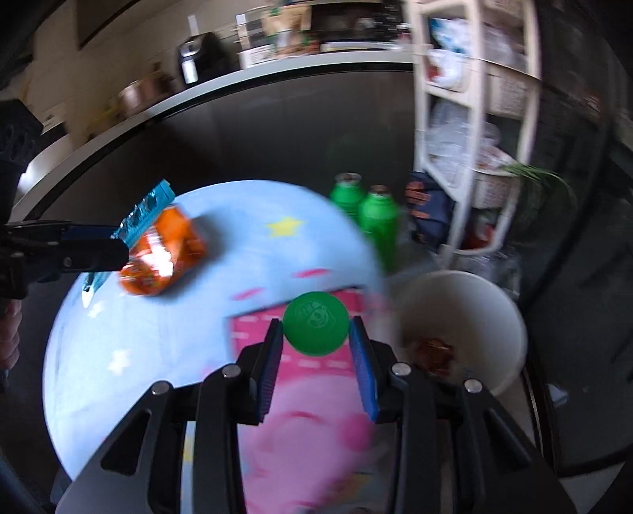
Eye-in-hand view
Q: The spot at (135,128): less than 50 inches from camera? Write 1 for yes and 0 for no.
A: 1
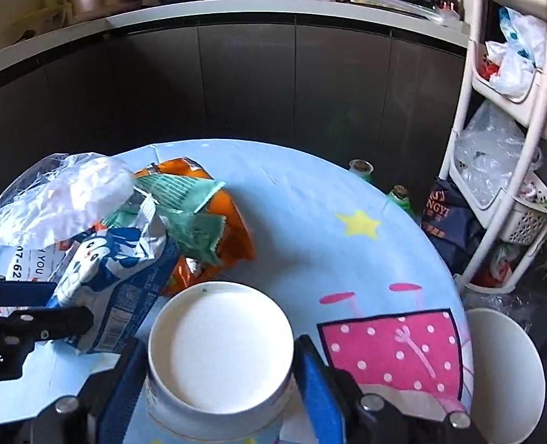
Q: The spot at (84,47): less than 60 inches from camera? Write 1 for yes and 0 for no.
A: 1
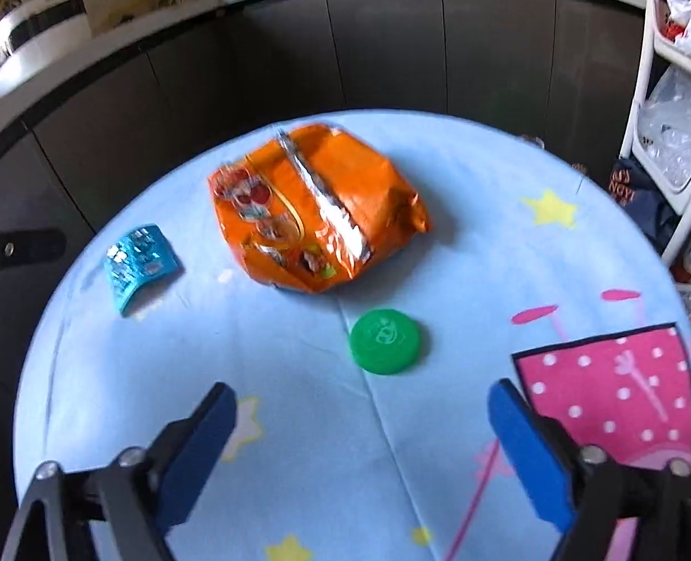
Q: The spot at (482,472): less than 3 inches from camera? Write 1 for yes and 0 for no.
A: 0
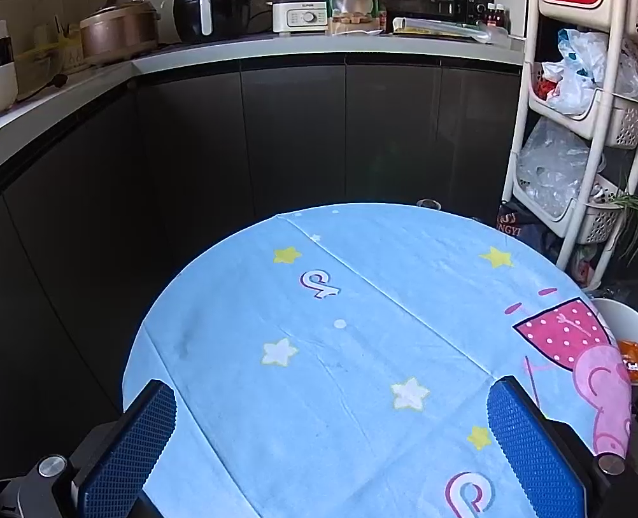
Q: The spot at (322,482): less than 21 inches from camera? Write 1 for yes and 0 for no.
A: 1
